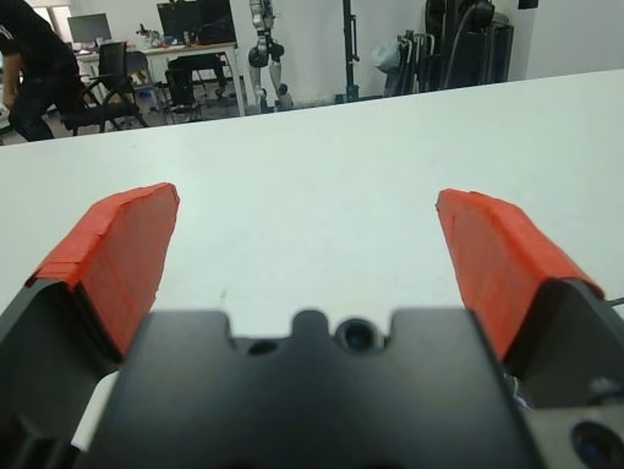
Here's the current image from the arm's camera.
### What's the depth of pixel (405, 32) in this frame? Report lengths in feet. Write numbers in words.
Nine feet

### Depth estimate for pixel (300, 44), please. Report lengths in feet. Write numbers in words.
Nine feet

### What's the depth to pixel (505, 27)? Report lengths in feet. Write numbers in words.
Six feet

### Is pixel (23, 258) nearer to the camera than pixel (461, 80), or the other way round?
Pixel (23, 258)

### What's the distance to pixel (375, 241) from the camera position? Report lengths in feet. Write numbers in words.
One foot

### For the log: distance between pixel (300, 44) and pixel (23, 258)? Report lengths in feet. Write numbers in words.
Ten feet

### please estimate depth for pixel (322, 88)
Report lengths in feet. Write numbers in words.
Ten feet

